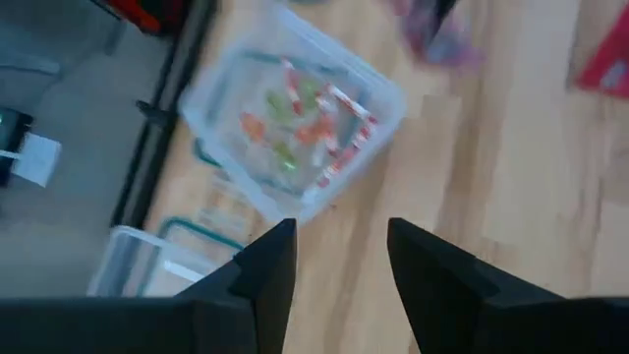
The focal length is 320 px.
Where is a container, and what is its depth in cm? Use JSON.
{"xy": [289, 177], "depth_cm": 41.9}
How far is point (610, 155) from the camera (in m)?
0.302
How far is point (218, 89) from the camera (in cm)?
45.6
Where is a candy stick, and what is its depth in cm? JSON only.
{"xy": [291, 75], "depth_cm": 43.8}
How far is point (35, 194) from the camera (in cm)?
176.2
